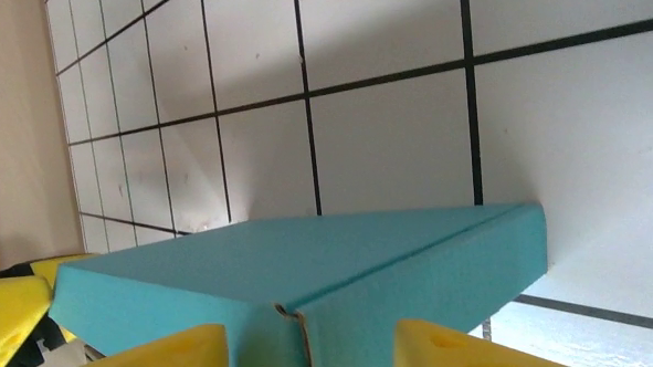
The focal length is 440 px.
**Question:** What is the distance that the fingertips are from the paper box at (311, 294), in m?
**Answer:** 0.011 m

